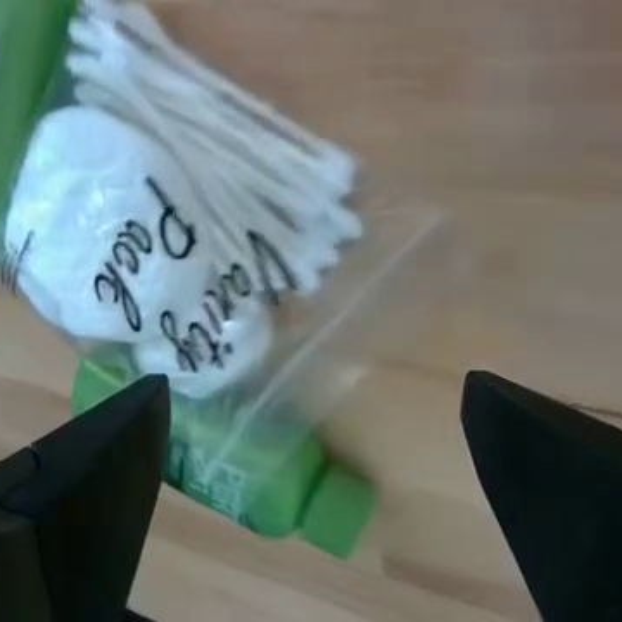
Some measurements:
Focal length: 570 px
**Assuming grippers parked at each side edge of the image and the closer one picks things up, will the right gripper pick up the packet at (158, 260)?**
No.

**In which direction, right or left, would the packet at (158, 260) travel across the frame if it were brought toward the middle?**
Right.

